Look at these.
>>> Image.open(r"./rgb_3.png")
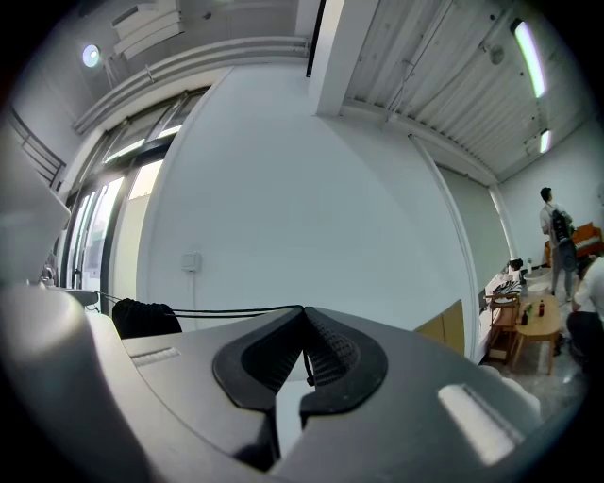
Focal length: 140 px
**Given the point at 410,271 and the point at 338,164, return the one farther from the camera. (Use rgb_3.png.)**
It's the point at 338,164.

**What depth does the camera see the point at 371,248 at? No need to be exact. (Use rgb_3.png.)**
Roughly 29 in.

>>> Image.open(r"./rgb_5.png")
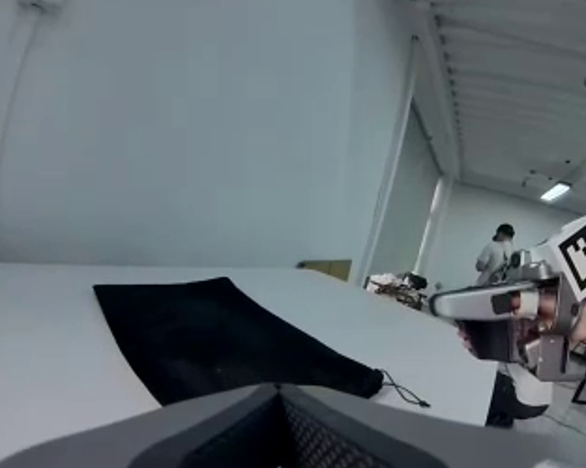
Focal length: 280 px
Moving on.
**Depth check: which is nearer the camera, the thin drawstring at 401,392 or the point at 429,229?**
Looks like the thin drawstring at 401,392.

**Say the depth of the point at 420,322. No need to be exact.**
It's about 25 in away.

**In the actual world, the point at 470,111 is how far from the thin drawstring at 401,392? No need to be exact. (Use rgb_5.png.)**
Around 153 in, point to point.

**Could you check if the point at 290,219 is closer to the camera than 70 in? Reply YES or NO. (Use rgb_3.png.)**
YES

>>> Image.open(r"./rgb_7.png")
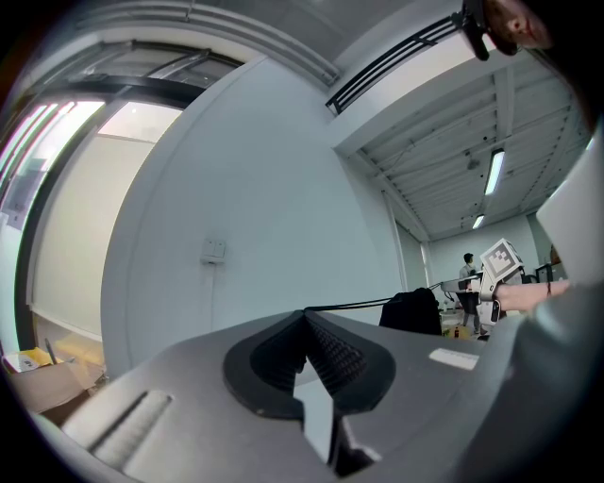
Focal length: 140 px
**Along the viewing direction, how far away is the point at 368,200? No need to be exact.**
I'd estimate 58 in.

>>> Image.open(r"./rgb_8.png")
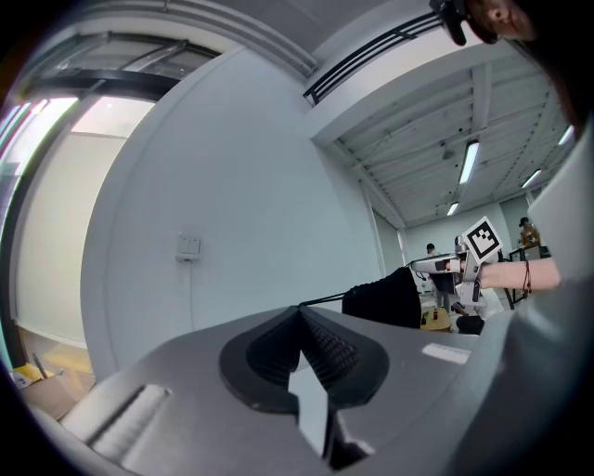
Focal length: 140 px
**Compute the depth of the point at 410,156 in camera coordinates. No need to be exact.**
68 in.

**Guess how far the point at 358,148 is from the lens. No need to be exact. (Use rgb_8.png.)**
Close to 67 in.

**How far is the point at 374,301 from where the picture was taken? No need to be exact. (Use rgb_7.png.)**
Its depth is about 40 in.

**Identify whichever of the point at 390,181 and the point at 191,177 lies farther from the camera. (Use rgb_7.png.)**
The point at 390,181 is deeper.

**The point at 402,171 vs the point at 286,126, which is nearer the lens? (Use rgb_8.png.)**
The point at 286,126 is the nearer one.

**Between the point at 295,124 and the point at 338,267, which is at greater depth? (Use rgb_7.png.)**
the point at 295,124

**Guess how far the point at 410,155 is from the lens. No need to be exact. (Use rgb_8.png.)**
Its depth is about 67 in.

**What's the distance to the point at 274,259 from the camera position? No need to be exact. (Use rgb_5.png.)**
Depth: 44 in.

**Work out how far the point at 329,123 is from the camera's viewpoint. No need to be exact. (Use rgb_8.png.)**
Around 43 in.

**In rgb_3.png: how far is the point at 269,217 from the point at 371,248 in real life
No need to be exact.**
Roughly 22 in.

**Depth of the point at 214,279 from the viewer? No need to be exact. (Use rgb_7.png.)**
Close to 18 in.

